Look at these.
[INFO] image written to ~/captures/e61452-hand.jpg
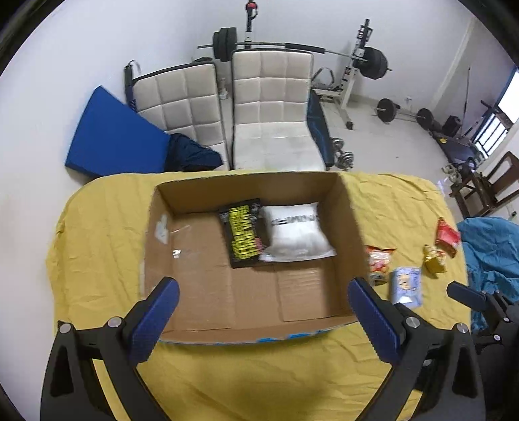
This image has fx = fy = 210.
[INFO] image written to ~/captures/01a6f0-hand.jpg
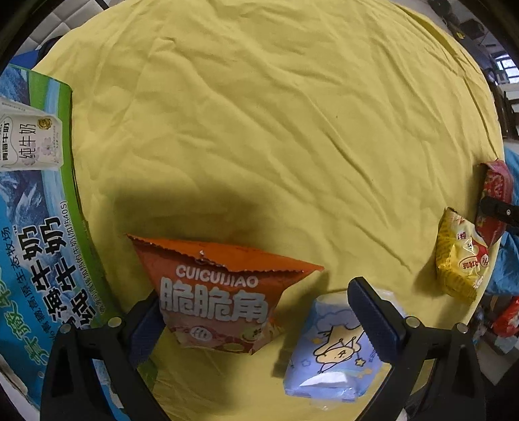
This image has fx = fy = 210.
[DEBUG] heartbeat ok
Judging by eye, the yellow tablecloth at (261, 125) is 9.1 centimetres from the camera.
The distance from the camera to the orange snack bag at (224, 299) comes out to 7.6 centimetres.
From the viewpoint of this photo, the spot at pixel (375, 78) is 8.9 centimetres away.
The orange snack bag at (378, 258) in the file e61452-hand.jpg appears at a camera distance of 35.3 centimetres.
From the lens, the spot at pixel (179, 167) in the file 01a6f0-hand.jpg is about 9.1 centimetres away.
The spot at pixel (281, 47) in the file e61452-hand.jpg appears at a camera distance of 138.7 centimetres.
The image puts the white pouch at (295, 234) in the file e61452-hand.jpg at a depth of 34.5 centimetres.
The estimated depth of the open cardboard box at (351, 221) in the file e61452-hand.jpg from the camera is 32.3 centimetres.
